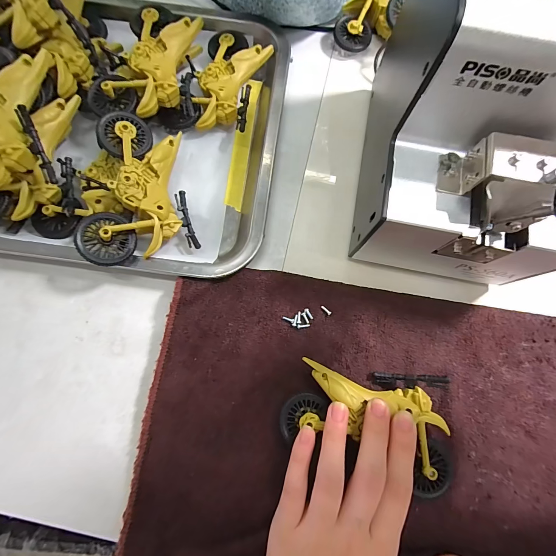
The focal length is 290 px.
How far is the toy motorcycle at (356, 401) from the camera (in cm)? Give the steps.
Endpoints: (283, 404), (452, 475)
Real span ≈ 12.7 cm
Span in the image = √((452 − 283)² + (475 − 404)²) = 183 px
Depth = focal length × real span ÷ span in the image = 290 × 12.7 ÷ 183 = 20.1 cm
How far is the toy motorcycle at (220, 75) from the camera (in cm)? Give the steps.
Endpoints: (234, 38), (187, 126)
Real span ≈ 9.0 cm
Span in the image = √((234 − 187)² + (126 − 38)²) = 100 px
Depth = focal length × real span ÷ span in the image = 290 × 9.0 ÷ 100 = 26.1 cm
